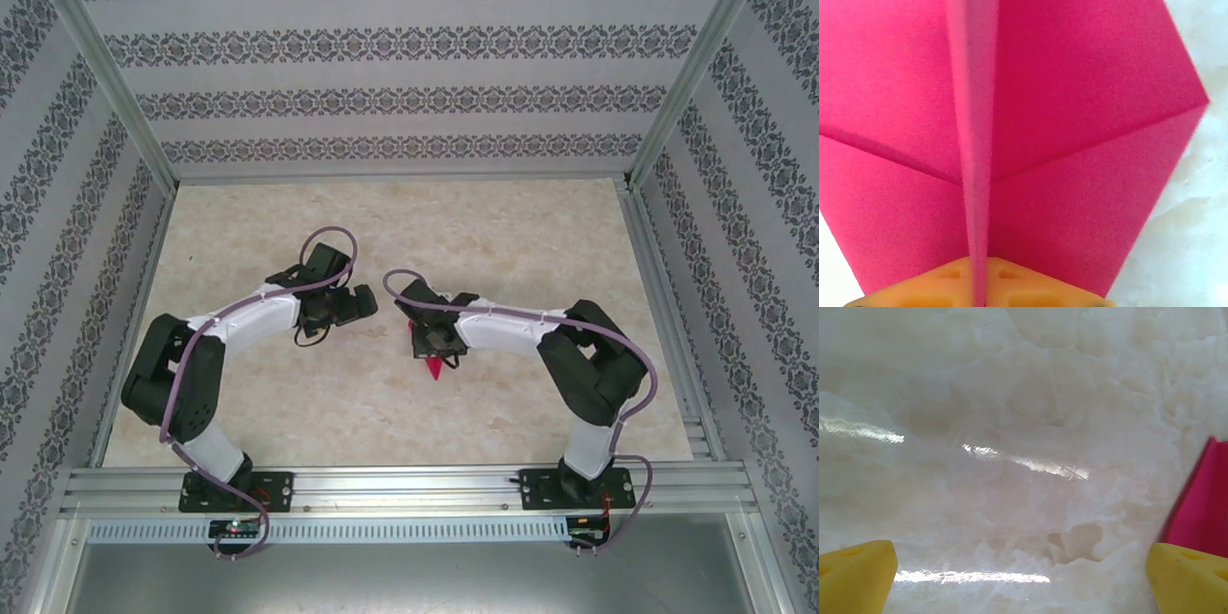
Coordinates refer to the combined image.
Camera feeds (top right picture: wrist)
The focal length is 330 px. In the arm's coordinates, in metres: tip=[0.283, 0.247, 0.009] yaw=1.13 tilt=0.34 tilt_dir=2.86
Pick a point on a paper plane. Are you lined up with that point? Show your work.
Paper plane: pixel (1064, 111)
Spot straight below the gripper: (982, 269)
Gap right in the image: about 0.020 m
Gap up in the image: about 0.045 m
Image right, in the arm's axes = (cos(yaw), sin(yaw)) = (cos(1.13), sin(1.13)) = (0.427, 0.904)
Image up, in the arm's axes = (-sin(yaw), cos(yaw)) = (-0.904, 0.427)
Move = gap right * image right + gap up * image up = 0.020 * (0.427, 0.904) + 0.045 * (-0.904, 0.427) = (-0.032, 0.037) m
New position = tip + move = (0.283, 0.247) + (-0.032, 0.037) = (0.251, 0.284) m
Length of the move = sqrt((-0.032)^2 + 0.037^2) = 0.049 m
Lined up (within 0.02 m)? 0.049 >= 0.02, so no
